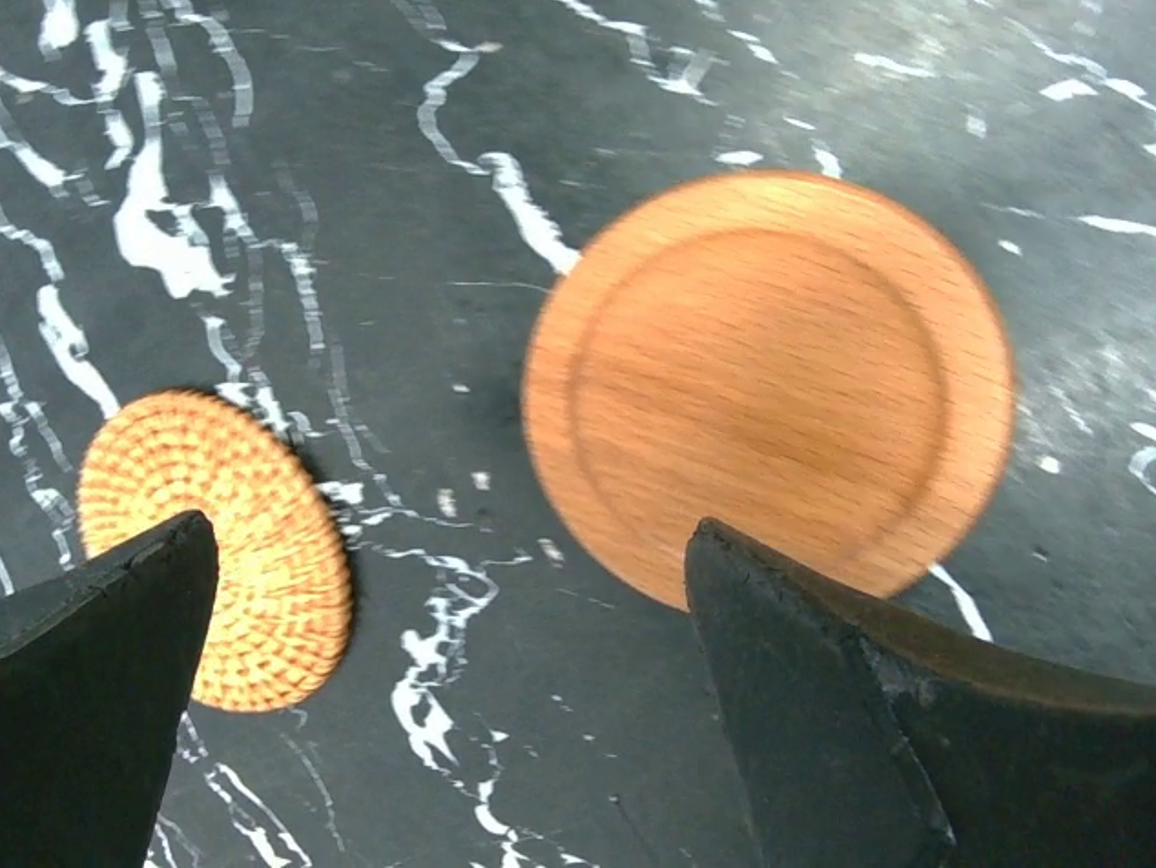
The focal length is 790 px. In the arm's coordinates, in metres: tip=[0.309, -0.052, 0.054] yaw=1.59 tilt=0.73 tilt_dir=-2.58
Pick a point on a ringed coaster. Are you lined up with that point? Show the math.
Ringed coaster: at (768, 367)
Going straight down, the gripper lands at: (522, 473)
Offset right in the image ≈ 0.052 m
Offset up in the image ≈ 0.031 m
Image right, in the arm's axes = (cos(yaw), sin(yaw)) = (cos(1.59), sin(1.59)) = (-0.019, 1.000)
Image up, in the arm's axes = (-sin(yaw), cos(yaw)) = (-1.000, -0.019)
Move = offset right × image right + offset up × image up = 0.052 × (-0.019, 1.000) + 0.031 × (-1.000, -0.019) = (-0.032, 0.051) m
New position = tip + move = (0.309, -0.052) + (-0.032, 0.051) = (0.277, -0.001) m
Length of the move = √((-0.032)² + 0.051²) = 0.060 m
Lined up (within 0.02 m)? 0.060 ≥ 0.02, so no
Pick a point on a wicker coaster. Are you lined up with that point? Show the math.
Wicker coaster: at (183, 456)
Going straight down, the gripper lands at: (522, 473)
Offset right in the image ≈ -0.098 m
Offset up in the image ≈ -0.007 m, after correcting for the viewing angle (in raw pixels, the point is above the landing spot)
Image right, in the arm's axes = (cos(yaw), sin(yaw)) = (cos(1.59), sin(1.59)) = (-0.019, 1.000)
Image up, in the arm's axes = (-sin(yaw), cos(yaw)) = (-1.000, -0.019)
Move = offset right × image right + offset up × image up = -0.098 × (-0.019, 1.000) + (-0.007) × (-1.000, -0.019) = (0.009, -0.098) m
New position = tip + move = (0.309, -0.052) + (0.009, -0.098) = (0.318, -0.150) m
Length of the move = √(0.009² + (-0.098)²) = 0.098 m
Lined up (within 0.02 m)? 0.098 ≥ 0.02, so no
